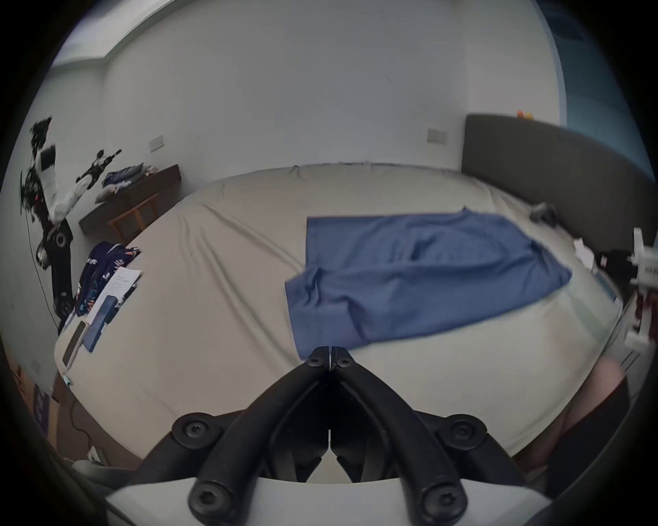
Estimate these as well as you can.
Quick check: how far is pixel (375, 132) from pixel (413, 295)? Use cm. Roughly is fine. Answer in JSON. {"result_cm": 125}
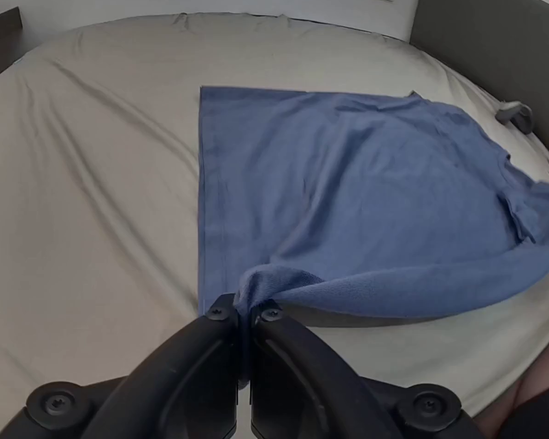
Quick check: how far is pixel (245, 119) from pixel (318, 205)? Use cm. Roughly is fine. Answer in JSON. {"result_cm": 19}
